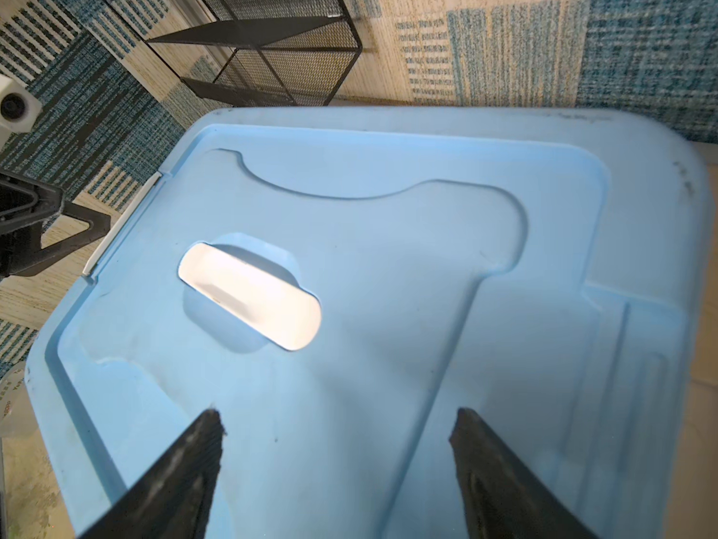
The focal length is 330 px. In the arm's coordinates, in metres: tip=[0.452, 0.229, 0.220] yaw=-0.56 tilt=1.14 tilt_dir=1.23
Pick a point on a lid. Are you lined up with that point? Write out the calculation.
Lid: pixel (492, 243)
Spot straight below the gripper: (358, 440)
Error right in the picture ≈ 0.058 m
Error up in the picture ≈ 0.056 m
Picture right, in the arm's axes = (cos(yaw), sin(yaw)) = (cos(-0.56), sin(-0.56)) = (0.847, -0.531)
Picture up, in the arm's axes = (-sin(yaw), cos(yaw)) = (0.531, 0.847)
Move = error right · picture right + error up · picture up = 0.058 · (0.847, -0.531) + 0.056 · (0.531, 0.847) = (0.079, 0.017) m
Goal = tip + move = (0.452, 0.229) + (0.079, 0.017) = (0.531, 0.246) m
Distance to move = √(0.079² + 0.017²) = 0.081 m
Lined up (within 0.02 m)? 0.081 ≥ 0.02, so no
